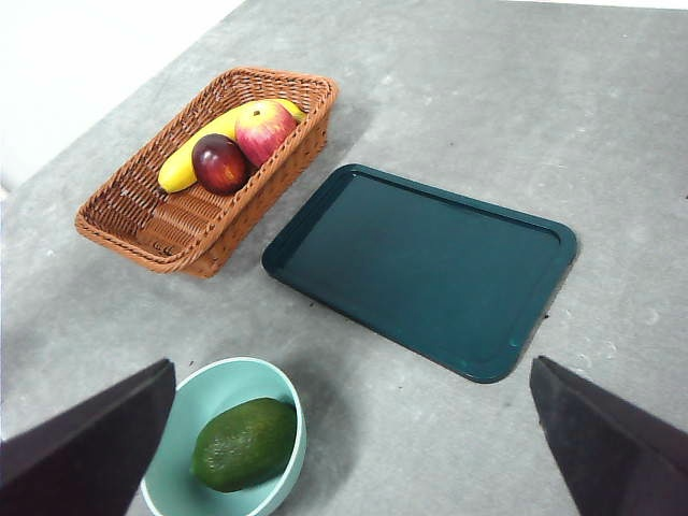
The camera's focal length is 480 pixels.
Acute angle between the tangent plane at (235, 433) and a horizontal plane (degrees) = 4
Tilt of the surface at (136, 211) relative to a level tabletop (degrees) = 60
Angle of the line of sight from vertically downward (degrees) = 41
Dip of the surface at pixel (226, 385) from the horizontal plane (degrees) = 73
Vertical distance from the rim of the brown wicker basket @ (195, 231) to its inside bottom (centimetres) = 5
